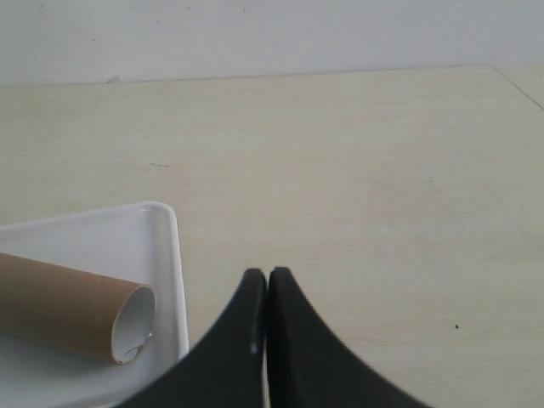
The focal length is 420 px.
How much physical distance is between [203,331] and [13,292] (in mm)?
123

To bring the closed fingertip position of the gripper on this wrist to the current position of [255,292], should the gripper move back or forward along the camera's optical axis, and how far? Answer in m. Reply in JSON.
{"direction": "back", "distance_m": 0.021}

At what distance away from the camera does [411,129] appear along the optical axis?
510 millimetres

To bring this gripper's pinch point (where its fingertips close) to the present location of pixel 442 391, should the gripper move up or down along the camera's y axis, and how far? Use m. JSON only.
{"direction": "down", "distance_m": 0.094}

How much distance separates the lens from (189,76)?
2.144ft

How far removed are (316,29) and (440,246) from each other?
39.0 centimetres

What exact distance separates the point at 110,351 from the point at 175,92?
44.4 cm

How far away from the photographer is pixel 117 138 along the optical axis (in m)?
0.521

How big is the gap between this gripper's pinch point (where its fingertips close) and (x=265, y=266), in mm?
226

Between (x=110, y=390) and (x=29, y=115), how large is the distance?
448mm

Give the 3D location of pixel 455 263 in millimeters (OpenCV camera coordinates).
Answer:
(148, 63, 339)

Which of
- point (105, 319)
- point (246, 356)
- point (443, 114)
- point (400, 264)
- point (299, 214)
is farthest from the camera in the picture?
point (443, 114)

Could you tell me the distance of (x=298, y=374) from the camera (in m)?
0.068

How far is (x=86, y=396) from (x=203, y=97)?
0.430 metres

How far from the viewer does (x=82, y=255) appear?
1.181 ft

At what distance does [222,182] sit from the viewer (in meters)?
0.438

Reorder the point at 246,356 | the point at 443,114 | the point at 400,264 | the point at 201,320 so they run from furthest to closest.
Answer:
the point at 443,114 → the point at 400,264 → the point at 201,320 → the point at 246,356

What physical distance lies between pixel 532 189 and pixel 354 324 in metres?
0.243

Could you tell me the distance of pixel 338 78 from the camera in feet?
2.102

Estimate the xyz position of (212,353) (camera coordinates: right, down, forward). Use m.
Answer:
(-0.010, 0.030, 0.075)

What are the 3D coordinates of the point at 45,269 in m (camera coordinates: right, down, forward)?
(-0.147, 0.055, 0.277)

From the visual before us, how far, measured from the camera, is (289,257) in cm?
35.0

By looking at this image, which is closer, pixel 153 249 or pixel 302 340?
pixel 302 340

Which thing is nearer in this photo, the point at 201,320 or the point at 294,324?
the point at 294,324

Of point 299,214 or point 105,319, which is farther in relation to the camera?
point 299,214

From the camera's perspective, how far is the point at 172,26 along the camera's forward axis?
606mm

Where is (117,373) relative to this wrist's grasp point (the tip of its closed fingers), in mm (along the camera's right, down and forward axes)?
(-99, 91, 155)
